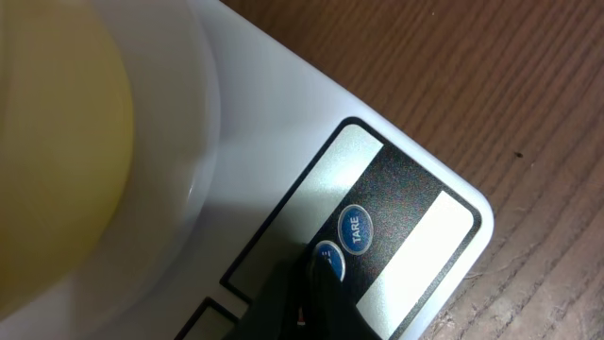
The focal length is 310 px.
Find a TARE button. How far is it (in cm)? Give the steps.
Pixel: (355, 226)
Opposite edges: (355, 205), (355, 254)
Size in the image = 254 − 205 = 49 px
Actual size ≈ 1.5 cm
Distance from the camera = focal length × actual size ÷ size in the image = 310 × 1.5 ÷ 49 = 9.5 cm
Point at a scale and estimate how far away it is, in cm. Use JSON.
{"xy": [326, 183], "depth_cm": 9.7}
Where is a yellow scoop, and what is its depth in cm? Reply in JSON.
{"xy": [66, 100], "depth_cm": 8.3}
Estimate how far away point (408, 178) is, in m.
0.10
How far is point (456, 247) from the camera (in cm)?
9.7
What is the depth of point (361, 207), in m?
0.10
